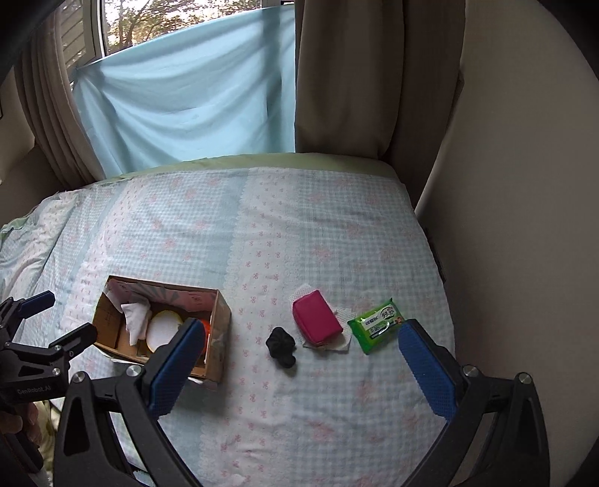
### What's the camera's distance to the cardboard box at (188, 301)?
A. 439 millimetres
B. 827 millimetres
A

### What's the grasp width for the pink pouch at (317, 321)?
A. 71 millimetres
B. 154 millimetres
A

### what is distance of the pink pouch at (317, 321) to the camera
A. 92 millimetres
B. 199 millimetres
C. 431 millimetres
C

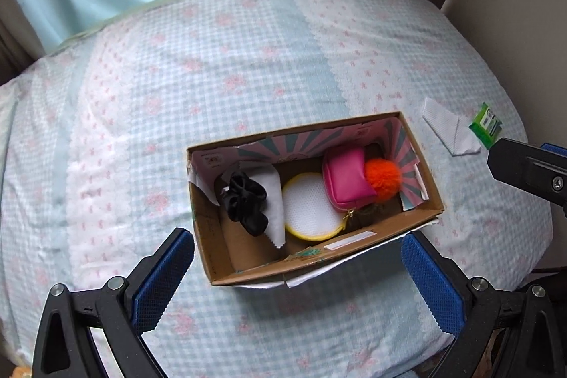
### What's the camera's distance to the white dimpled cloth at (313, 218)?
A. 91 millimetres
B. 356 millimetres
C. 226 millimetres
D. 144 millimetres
B

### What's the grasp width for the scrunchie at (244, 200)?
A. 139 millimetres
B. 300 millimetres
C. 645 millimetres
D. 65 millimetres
D

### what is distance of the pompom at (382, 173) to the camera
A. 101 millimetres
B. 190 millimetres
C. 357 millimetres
C

